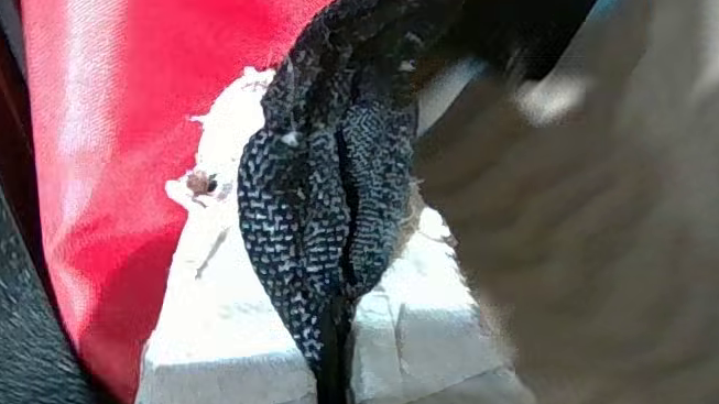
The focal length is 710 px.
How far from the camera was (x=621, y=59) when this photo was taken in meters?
0.25

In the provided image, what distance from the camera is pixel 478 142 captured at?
26.7 centimetres

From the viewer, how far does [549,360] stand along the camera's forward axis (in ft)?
0.96

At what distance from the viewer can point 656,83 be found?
0.25m

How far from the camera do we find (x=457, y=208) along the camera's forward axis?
27.5 centimetres

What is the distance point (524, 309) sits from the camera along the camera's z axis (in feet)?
0.94
